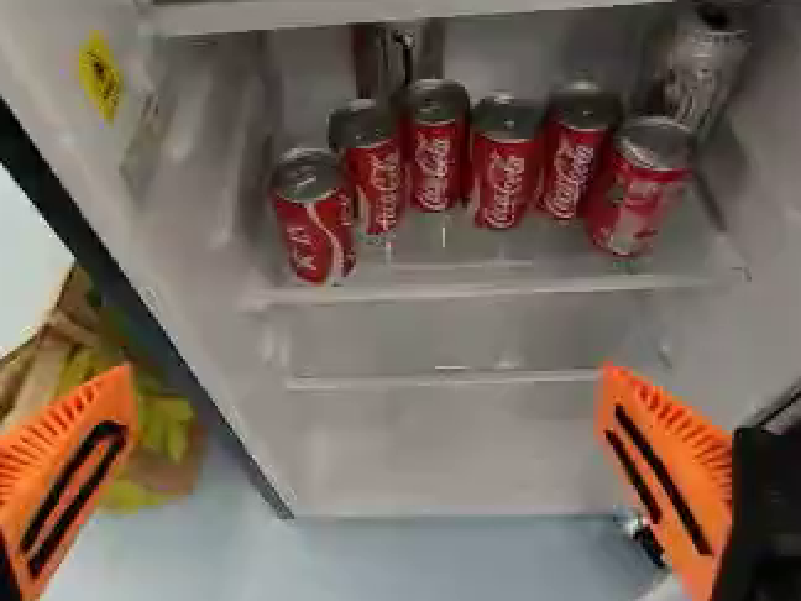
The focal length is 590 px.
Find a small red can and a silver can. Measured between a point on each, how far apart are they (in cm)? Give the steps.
Small red can: pixel (503, 142), depth ≈ 42.3 cm
Silver can: pixel (695, 55), depth ≈ 40.5 cm
Difference across the image ≈ 14.0 cm
Depth difference = 42.3 − 40.5 = 1.8 cm
Total distance = √(difference across the image² + depth difference²) = √(14.0² + 1.8²) = 14.1 cm
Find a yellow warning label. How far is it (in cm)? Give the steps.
Pixel: (97, 68)
Opposite edges: (86, 41), (115, 114)
Apparent size = √((115 − 86)² + (114 − 41)²) = 79 px
Actual size ≈ 3.3 cm
Distance = focal length × actual size ÷ apparent size = 590 × 3.3 ÷ 79 = 24.6 cm
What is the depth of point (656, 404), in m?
0.153
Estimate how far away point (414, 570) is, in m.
0.699
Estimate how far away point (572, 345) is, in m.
0.620
